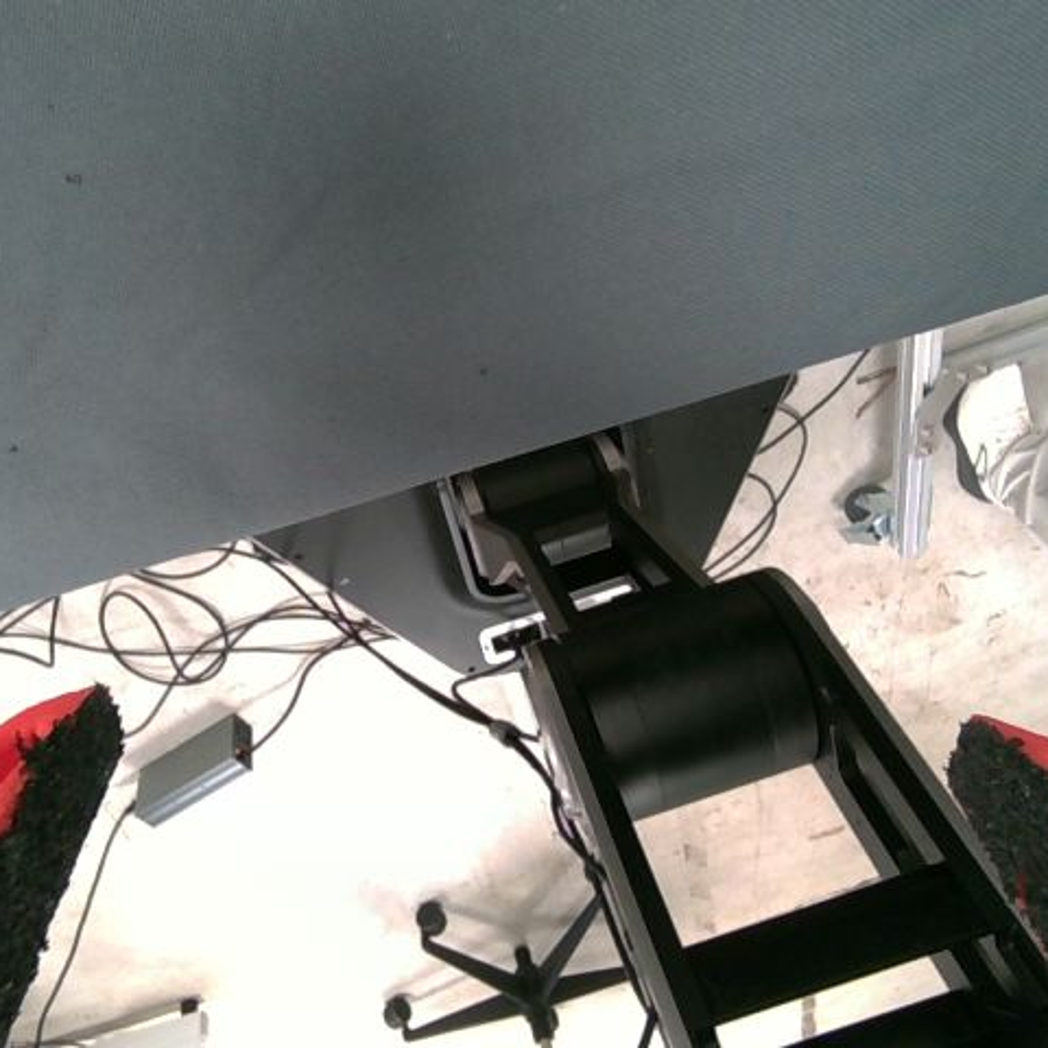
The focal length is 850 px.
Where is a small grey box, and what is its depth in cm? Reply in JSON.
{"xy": [215, 758], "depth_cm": 137.1}
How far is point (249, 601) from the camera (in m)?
1.289
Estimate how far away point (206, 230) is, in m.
0.171
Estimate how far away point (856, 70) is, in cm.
18.0
